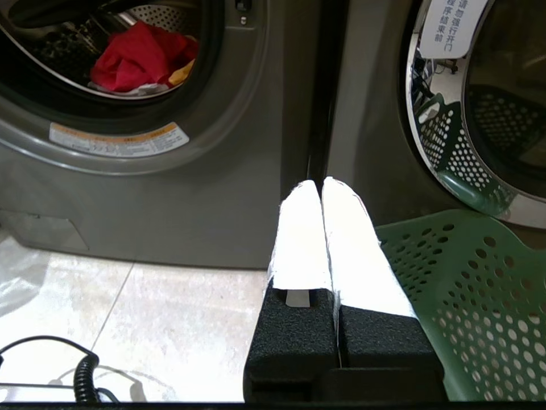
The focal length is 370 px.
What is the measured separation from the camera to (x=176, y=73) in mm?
638

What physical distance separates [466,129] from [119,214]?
2.008ft

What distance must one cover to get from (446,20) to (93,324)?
2.607ft

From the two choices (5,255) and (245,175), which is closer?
(245,175)

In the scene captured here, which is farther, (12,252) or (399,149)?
(12,252)

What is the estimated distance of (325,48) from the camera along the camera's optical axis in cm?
47.3

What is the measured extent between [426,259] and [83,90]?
67.1 cm

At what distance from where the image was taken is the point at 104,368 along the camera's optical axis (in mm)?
698

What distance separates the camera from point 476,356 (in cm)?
63.3

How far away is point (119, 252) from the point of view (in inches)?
32.22

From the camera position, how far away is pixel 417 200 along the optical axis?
56.4 centimetres

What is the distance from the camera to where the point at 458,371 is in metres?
0.671

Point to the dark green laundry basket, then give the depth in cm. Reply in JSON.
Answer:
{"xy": [498, 307], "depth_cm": 57.3}

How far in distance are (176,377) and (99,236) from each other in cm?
32.6

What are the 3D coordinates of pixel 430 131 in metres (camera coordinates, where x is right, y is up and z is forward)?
(0.200, 0.093, 0.459)

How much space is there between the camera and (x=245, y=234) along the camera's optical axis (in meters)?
0.732

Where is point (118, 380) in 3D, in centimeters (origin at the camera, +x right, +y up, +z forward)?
(-28.4, -32.3, 68.4)
